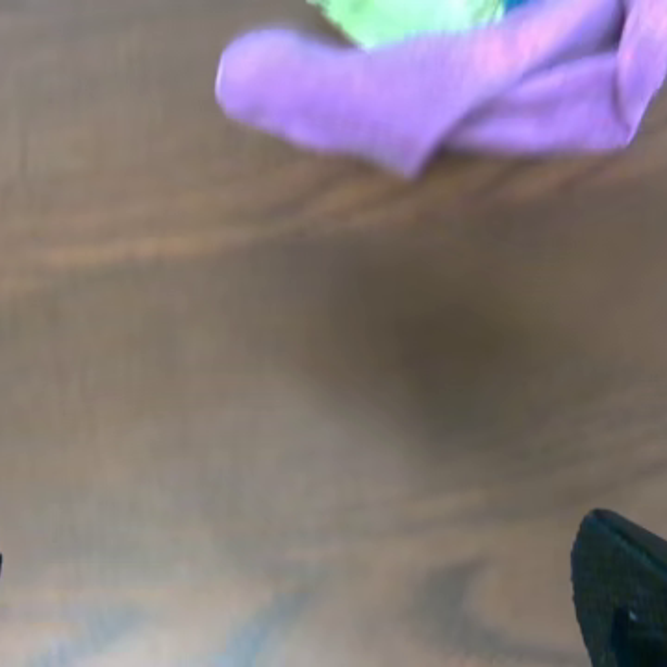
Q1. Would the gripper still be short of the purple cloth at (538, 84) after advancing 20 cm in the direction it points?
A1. yes

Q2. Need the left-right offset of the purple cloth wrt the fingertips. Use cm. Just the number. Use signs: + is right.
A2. +12.5

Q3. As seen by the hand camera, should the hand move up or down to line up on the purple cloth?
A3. up

